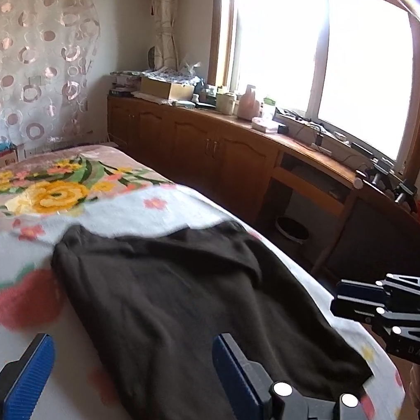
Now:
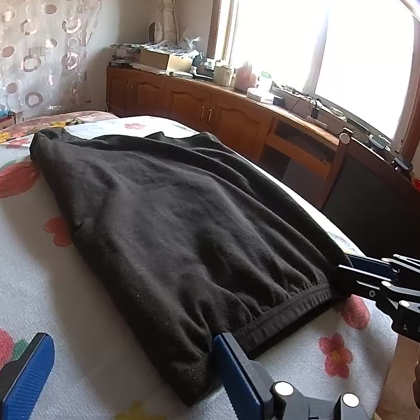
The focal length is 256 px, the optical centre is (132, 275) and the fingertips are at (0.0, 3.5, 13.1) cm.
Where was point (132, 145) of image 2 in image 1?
[161, 252]
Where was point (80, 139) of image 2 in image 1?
[103, 240]
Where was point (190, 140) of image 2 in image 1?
[213, 229]
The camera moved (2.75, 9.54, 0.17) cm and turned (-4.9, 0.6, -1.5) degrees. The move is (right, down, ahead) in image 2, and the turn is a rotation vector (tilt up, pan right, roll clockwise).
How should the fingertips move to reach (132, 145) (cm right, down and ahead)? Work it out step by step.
Match in image 1: (161, 252)
Lens distortion: too large to triangulate
Depth ≈ 24.4 cm
Right of the camera ≈ 0.0 cm
Down from the camera ≈ -13.6 cm
From the fingertips = (right, down, depth) − fingertips = (0.0, -13.6, 24.4) − (0.0, 3.5, 13.1) = (0.0, -17.1, 11.3) cm
If I closed now, would that point be between the fingertips? no
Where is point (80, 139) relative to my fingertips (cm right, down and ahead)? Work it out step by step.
Match in image 1: (103, 240)
Lens distortion: too large to triangulate
Depth ≈ 24.8 cm
Right of the camera ≈ -5.7 cm
Down from the camera ≈ -14.9 cm
From the fingertips = (right, down, depth) − fingertips = (-5.7, -14.9, 24.8) − (0.0, 3.5, 13.1) = (-5.7, -18.4, 11.7) cm
If I closed now, would that point be between the fingertips? no
